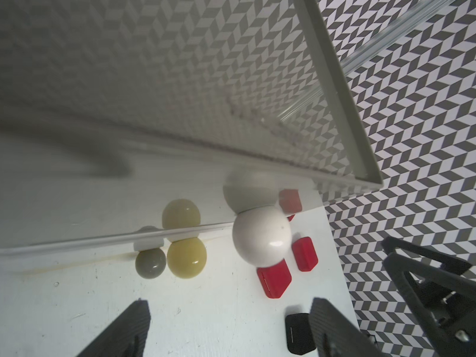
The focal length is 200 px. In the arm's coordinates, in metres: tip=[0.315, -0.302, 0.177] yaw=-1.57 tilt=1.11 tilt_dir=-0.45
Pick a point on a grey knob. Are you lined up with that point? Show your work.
Grey knob: pixel (150, 263)
Going straight down, the gripper lands at: (117, 301)
Gap right in the picture ≈ 0.012 m
Gap up in the picture ≈ 0.031 m
Picture right, in the arm's axes = (cos(yaw), sin(yaw)) = (cos(-1.57), sin(-1.57)) = (0.001, -1.000)
Picture up, in the arm's axes = (-sin(yaw), cos(yaw)) = (1.000, 0.001)
Move = gap right × picture right + gap up × picture up = 0.012 × (0.001, -1.000) + 0.031 × (1.000, 0.001) = (0.031, -0.012) m
New position = tip + move = (0.315, -0.302) + (0.031, -0.012) = (0.346, -0.314) m
Distance to move = √(0.031² + (-0.012)²) = 0.033 m
Lined up (within 0.02 m)? 0.033 ≥ 0.02, so no
